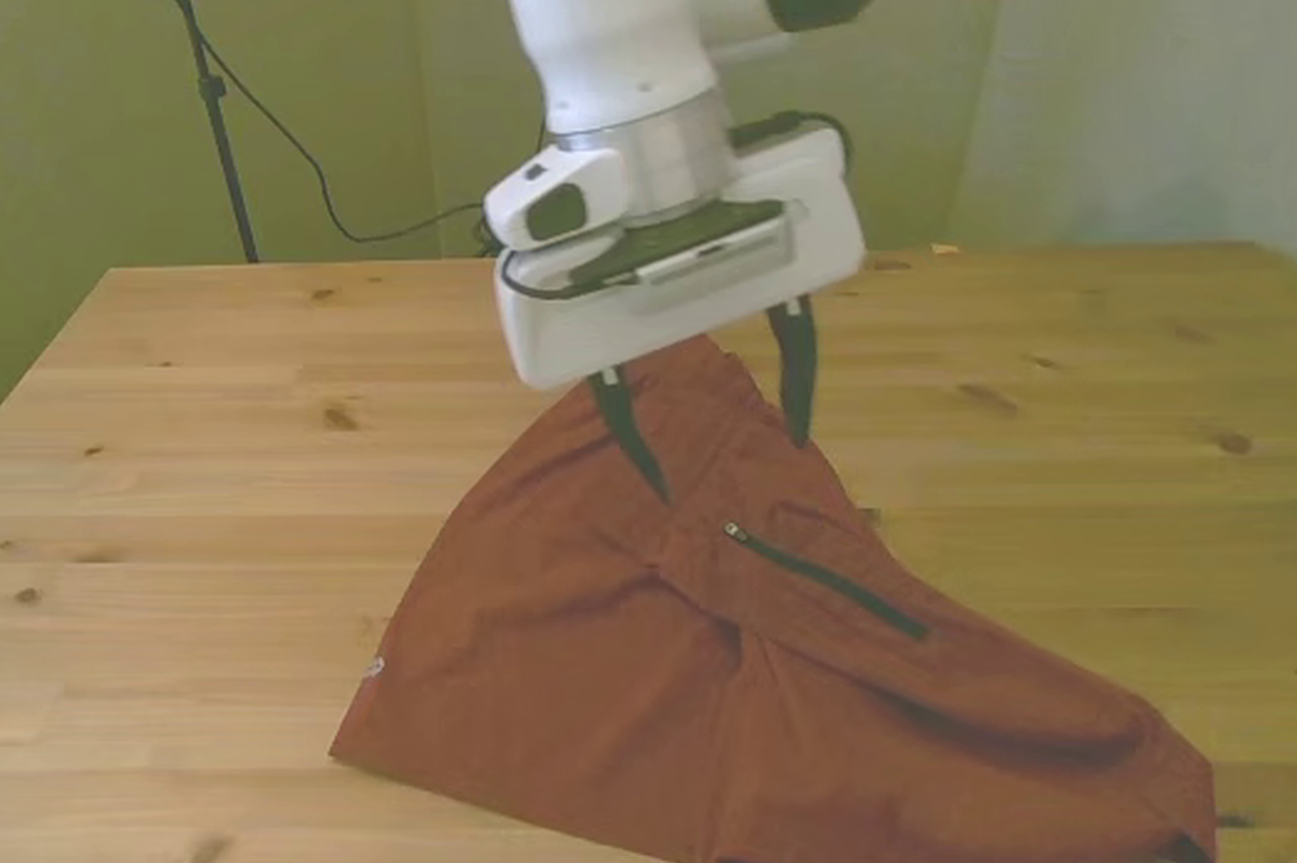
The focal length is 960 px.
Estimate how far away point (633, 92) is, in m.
0.449
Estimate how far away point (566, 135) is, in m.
0.472
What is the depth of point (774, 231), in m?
0.510
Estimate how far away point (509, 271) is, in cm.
48.9
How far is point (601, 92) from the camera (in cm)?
45.2
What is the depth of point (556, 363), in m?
0.511
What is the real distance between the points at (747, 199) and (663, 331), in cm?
8.2
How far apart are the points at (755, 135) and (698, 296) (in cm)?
8.9
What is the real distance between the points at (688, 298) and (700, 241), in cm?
3.1
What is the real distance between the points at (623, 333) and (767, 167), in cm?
11.4
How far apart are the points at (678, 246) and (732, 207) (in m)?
0.035
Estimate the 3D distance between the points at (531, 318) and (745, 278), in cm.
11.7
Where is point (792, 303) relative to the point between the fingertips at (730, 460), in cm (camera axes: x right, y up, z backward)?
2.7, 9.2, 3.9
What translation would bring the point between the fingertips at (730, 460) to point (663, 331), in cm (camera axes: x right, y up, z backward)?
-4.7, 7.7, 5.5
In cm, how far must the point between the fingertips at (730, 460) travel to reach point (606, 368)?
10.6
